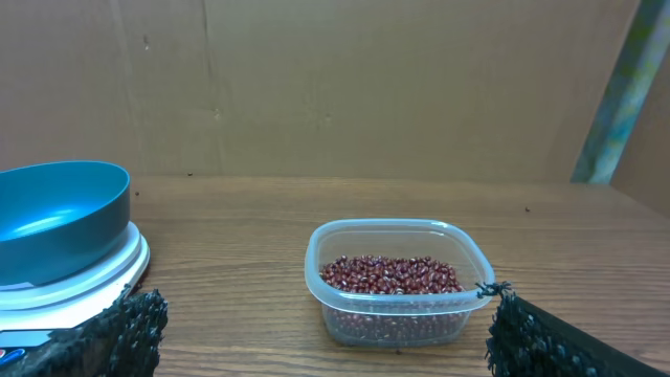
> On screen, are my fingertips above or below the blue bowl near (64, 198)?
The fingertips appear below the blue bowl near (64, 198) in the photo.
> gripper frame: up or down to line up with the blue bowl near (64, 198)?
Go down.
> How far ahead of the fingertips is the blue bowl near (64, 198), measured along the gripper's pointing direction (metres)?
Around 0.280 metres to go.
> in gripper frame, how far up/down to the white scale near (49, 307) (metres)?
Move 0.150 metres down.
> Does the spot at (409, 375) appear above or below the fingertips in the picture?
In the picture, the spot at (409, 375) is below the fingertips.
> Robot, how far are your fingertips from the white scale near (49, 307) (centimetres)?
The white scale near (49, 307) is 33.1 centimetres away.
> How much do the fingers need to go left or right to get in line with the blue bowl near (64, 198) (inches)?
12.5 inches to the left, roughly.
